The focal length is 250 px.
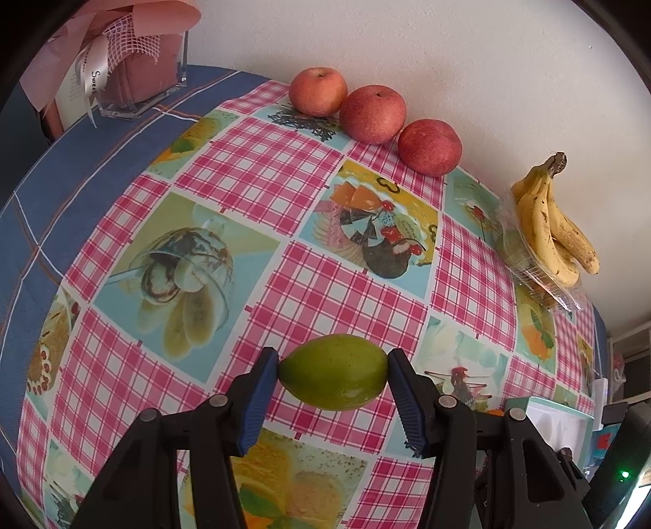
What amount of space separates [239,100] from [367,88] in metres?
0.156

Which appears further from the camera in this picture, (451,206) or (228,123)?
(451,206)

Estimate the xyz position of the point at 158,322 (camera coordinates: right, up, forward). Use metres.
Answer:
(-0.114, -0.024, 0.137)

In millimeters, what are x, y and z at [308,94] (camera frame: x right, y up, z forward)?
(-24, 215, 218)

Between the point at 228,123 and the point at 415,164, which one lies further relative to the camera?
the point at 415,164

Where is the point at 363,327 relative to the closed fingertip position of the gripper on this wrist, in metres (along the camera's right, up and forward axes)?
(0.024, 0.006, 0.044)

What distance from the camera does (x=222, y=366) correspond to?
0.141 metres

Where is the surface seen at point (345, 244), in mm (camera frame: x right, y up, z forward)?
(12, 32, 191)

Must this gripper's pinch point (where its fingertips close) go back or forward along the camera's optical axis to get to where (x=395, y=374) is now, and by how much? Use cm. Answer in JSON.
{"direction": "back", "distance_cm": 3.3}

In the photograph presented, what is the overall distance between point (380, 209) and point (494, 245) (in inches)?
6.57

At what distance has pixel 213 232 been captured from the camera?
16.8cm

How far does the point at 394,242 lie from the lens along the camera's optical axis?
0.204 m

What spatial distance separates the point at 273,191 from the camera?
19.1cm

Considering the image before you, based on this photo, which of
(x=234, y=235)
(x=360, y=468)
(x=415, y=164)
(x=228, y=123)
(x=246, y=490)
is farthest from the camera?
(x=415, y=164)

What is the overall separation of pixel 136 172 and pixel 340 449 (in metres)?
0.291

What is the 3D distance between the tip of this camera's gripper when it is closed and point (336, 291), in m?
0.057

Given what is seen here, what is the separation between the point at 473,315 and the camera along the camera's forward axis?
0.662 ft

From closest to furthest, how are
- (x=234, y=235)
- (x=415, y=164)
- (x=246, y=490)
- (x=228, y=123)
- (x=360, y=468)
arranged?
(x=246, y=490) → (x=360, y=468) → (x=234, y=235) → (x=228, y=123) → (x=415, y=164)

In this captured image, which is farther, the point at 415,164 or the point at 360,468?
the point at 415,164

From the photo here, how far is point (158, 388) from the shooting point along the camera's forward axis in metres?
0.123

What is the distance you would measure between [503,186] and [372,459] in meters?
0.392

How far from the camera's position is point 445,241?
0.225 meters

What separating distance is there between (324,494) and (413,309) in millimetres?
153

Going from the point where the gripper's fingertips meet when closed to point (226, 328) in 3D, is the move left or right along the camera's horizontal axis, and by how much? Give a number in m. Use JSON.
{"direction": "left", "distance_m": 0.067}

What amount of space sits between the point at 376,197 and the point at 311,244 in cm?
8.5

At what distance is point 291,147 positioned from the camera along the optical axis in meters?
0.214

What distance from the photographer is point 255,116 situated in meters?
0.223
